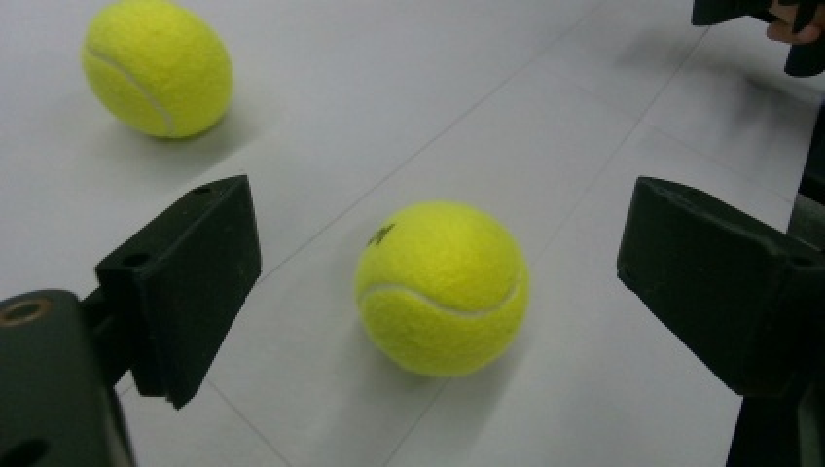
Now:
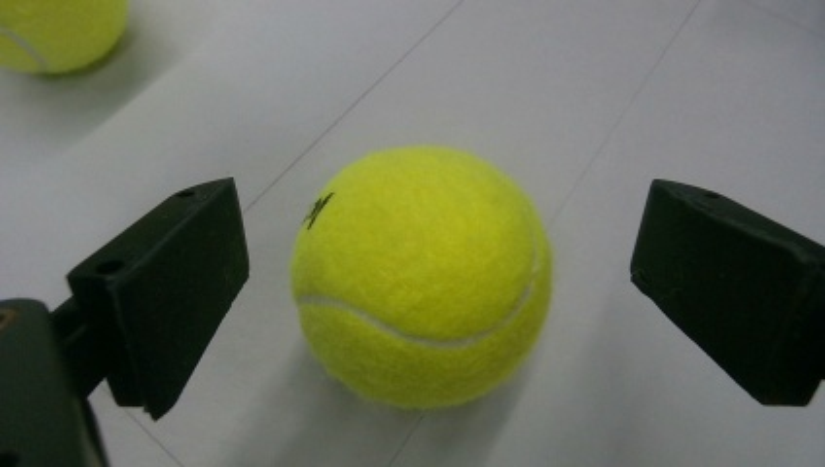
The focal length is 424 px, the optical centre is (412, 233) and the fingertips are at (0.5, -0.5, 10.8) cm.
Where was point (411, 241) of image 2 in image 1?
[447, 249]
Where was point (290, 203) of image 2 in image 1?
[338, 243]
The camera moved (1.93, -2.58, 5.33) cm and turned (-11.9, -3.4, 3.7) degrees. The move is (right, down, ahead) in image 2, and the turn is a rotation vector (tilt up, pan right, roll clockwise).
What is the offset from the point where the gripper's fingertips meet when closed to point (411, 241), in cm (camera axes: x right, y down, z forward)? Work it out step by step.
Same point in image 1: (447, 249)
Lens distortion: small
Without the rotation = (447, 249) rotated by (11.9, 3.4, -3.7) degrees = (471, 157)
Parallax in y = 157 - 241 = -84 px
Pixels from centre = 157 - 233 = -76 px
Depth = (focal length · move down - pixels from centre · move ahead) / parallax = (424 · (-2.58) - (-76) · 5.33) / (-84) = (-1093.92 - (-405.08)) / (-84) = -688.84 / (-84) = 8.2 cm
Right of the camera = (x - centre x) · depth / focal length = (411 - 412) · 8.2 / 424 = 0.0 cm
Down from the camera = (y - centre y) · depth / focal length = (241 - 233) · 8.2 / 424 = 0.2 cm
Offset = (right, down, depth) - fingertips = (0.0, 0.2, 8.2) - (0.5, -0.5, 10.8) = (-0.5, 0.7, -2.6) cm
Between the fingers? maybe
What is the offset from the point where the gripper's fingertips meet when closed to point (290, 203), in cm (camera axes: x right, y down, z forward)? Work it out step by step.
Same point in image 1: (338, 243)
Lens distortion: small
Without the rotation = (338, 243) rotated by (11.9, 3.4, -3.7) degrees = (361, 158)
Parallax in x = 361 - 290 = 71 px
Pixels from centre = 361 - 412 = -51 px
Depth = (focal length · move right - pixels from centre · move ahead) / parallax = (424 · 1.93 - (-51) · 5.33) / 71 = (818.32 - (-271.83)) / 71 = 1090.15 / 71 = 15.4 cm
Right of the camera = (x - centre x) · depth / focal length = (290 - 412) · 15.4 / 424 = -4.4 cm
Down from the camera = (y - centre y) · depth / focal length = (203 - 233) · 15.4 / 424 = -1.1 cm
Offset = (right, down, depth) - fingertips = (-4.4, -1.1, 15.4) - (0.5, -0.5, 10.8) = (-4.9, -0.6, 4.6) cm
Between the fingers? no
